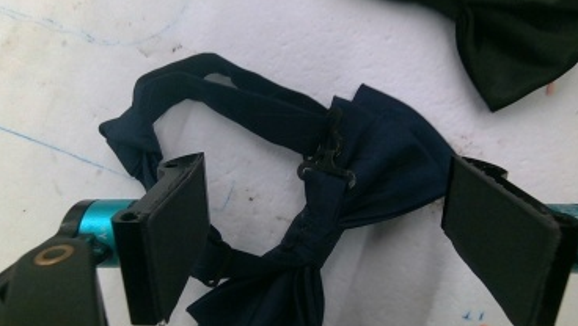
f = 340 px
The 3D distance between the spot at pixel (35, 2) and the spot at pixel (426, 50) comes to 7.3 in.
Of the spot at pixel (35, 2) and the spot at pixel (426, 50), the one sitting further away is the spot at pixel (35, 2).
Comparing the spot at pixel (148, 297) and the spot at pixel (278, 127), the more distant object is the spot at pixel (278, 127).
The spot at pixel (311, 32) appears at a camera distance of 5.7 in.
